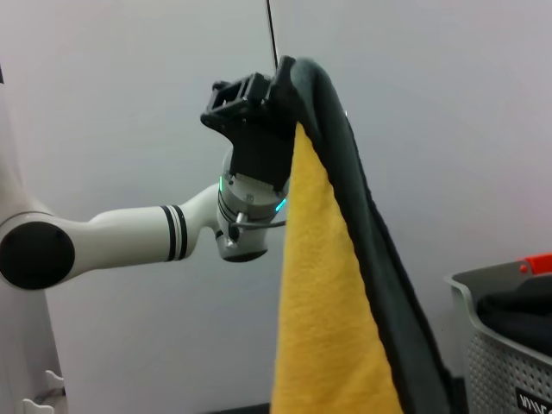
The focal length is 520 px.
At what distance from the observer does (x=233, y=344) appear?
2.566 ft

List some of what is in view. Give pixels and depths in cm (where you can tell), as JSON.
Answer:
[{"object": "towel", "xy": [323, 328]}, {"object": "storage box", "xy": [504, 346], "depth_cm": 48.6}]

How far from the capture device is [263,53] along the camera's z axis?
0.738 meters

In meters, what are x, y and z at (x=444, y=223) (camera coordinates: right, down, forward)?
(0.233, 0.022, 0.750)

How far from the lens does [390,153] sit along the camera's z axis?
0.743m

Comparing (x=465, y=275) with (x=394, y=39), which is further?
(x=394, y=39)

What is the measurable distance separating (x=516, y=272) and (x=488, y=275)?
40mm

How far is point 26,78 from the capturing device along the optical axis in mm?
757

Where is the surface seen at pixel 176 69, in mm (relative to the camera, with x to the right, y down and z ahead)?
(-150, -198, 745)

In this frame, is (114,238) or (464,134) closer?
(114,238)

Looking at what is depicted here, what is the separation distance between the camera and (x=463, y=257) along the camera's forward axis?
0.753 m

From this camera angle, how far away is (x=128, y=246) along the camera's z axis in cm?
49.6

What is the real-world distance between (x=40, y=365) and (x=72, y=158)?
2568 millimetres

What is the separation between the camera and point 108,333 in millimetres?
786

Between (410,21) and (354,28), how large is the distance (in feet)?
0.256

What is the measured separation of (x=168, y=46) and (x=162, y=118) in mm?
102

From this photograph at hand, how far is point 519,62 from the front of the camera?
2.419 feet

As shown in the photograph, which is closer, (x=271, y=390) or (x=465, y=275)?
(x=465, y=275)
